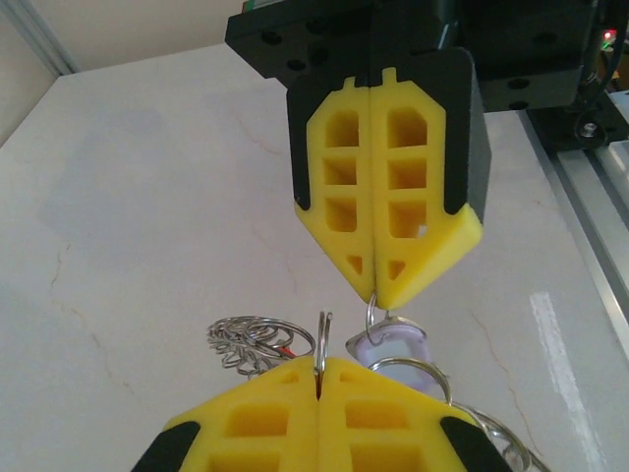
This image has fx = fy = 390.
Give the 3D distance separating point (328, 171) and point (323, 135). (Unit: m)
0.011 meters.
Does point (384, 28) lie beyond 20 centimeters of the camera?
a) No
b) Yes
a) No
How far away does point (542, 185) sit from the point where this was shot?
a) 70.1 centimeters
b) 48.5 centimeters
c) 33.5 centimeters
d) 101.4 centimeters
c) 33.5 centimeters
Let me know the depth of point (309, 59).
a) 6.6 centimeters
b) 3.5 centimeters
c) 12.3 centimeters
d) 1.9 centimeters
c) 12.3 centimeters
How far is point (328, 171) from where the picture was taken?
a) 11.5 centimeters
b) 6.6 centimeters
a) 11.5 centimeters
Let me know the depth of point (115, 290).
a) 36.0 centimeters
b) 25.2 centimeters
a) 36.0 centimeters
